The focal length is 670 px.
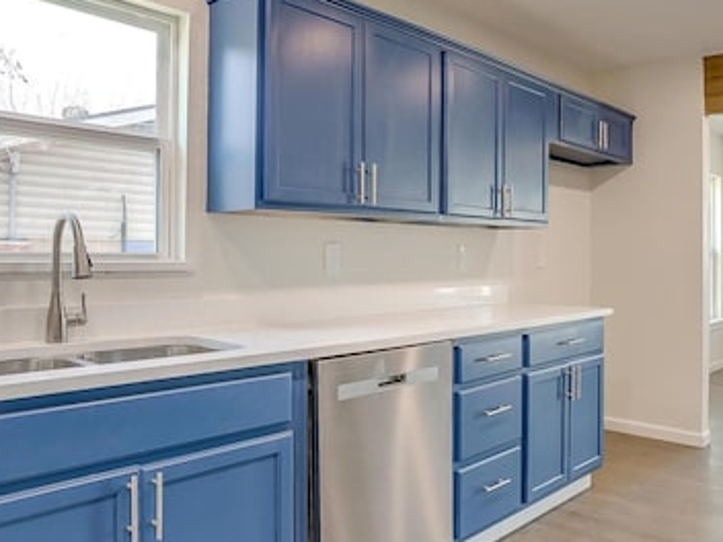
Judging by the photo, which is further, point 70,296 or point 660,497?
point 660,497

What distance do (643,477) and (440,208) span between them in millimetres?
1982

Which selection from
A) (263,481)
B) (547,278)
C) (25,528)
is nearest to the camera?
(25,528)

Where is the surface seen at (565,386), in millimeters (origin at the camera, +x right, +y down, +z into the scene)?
(987, 558, 3214)

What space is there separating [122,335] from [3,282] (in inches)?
15.5

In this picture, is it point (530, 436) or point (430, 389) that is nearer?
point (430, 389)

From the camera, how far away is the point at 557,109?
148 inches

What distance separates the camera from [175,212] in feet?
8.13

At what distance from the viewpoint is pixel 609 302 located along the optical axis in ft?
15.4

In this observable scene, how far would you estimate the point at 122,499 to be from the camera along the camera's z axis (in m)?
1.64

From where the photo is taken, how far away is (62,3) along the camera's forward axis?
2.28 metres

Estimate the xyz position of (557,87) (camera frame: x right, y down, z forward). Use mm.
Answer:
(1104, -1033, 3730)

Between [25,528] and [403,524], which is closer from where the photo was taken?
[25,528]

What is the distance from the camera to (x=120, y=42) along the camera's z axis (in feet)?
7.94

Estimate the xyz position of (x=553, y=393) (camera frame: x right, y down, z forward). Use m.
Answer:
(0.90, 0.57, 3.13)

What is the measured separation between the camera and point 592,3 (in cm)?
345

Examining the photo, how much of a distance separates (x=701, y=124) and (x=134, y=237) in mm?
3607

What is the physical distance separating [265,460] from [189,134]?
1228mm

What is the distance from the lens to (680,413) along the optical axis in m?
4.35

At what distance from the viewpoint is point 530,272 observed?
13.9 feet

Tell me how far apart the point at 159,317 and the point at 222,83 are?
87 cm

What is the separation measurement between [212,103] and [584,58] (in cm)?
291

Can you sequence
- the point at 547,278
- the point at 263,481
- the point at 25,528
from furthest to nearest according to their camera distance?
the point at 547,278
the point at 263,481
the point at 25,528
